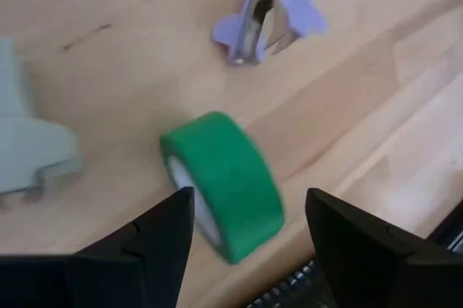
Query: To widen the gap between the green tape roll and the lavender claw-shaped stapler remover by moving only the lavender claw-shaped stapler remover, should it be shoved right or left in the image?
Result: right
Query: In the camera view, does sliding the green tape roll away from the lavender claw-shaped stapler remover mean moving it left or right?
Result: left
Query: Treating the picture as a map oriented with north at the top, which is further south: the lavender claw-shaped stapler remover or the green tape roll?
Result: the green tape roll
